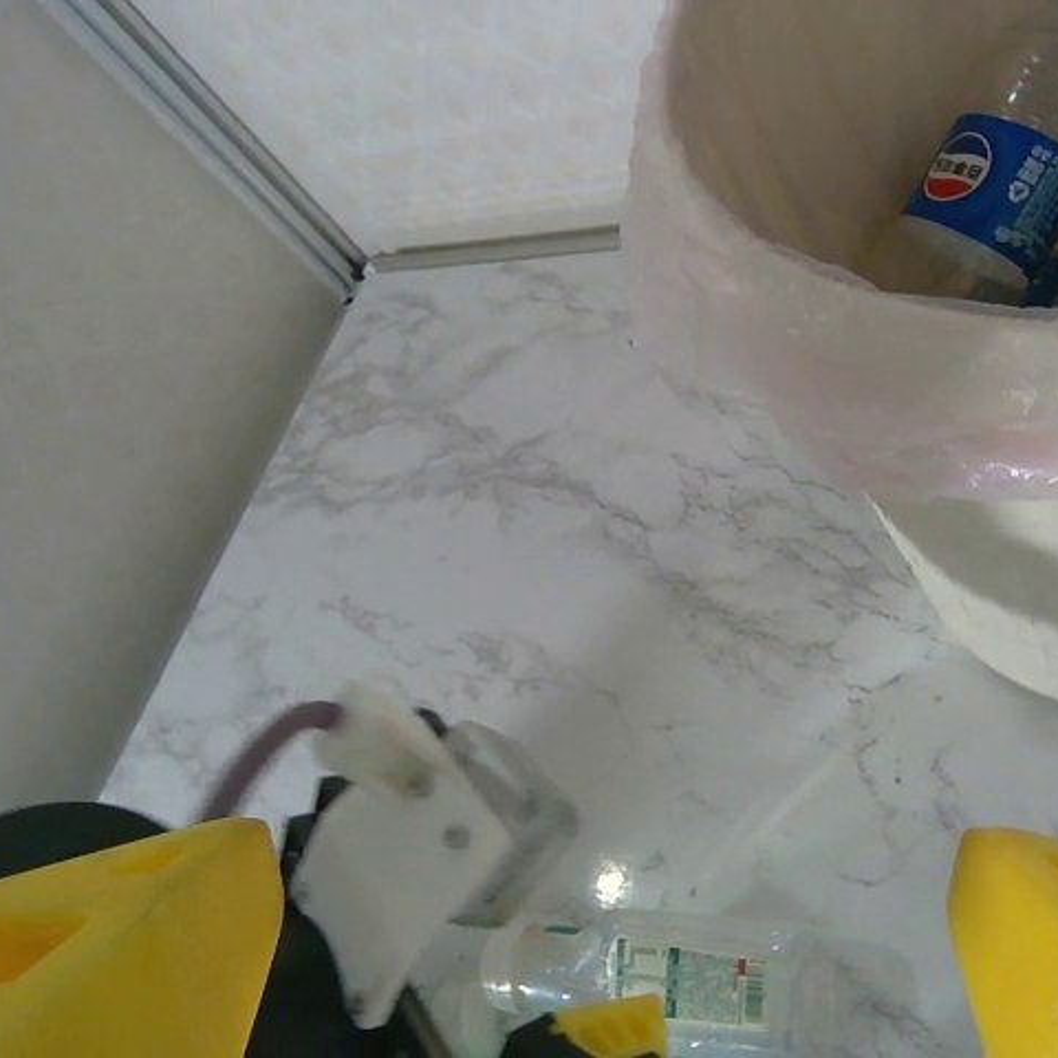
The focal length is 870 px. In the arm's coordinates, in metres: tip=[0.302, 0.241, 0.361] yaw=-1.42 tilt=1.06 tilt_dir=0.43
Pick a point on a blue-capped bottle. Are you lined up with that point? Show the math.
Blue-capped bottle: pixel (1054, 100)
Spot straight below the gripper: (982, 1033)
Error right in the picture ≈ 0.108 m
Error up in the picture ≈ 0.290 m
Picture right, in the arm's axes = (cos(yaw), sin(yaw)) = (cos(-1.42), sin(-1.42)) = (0.150, -0.989)
Picture up, in the arm's axes = (-sin(yaw), cos(yaw)) = (0.989, 0.150)
Move = error right * picture right + error up * picture up = 0.108 * (0.150, -0.989) + 0.290 * (0.989, 0.150) = (0.303, -0.063) m
New position = tip + move = (0.302, 0.241) + (0.303, -0.063) = (0.605, 0.178) m
Length of the move = sqrt(0.303^2 + (-0.063)^2) = 0.309 m
Lined up (within 0.02 m)? 0.309 >= 0.02, so no
